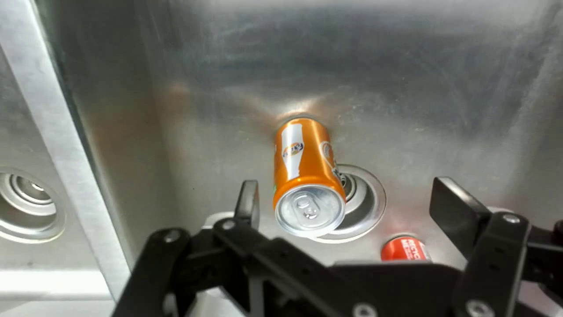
Check whether the orange can measures more than 9 cm from side to side. Answer yes or no.
=> No.
depth from camera for the orange can
(Unit: cm) Reply in plain English.
=> It's 24.4 cm away.
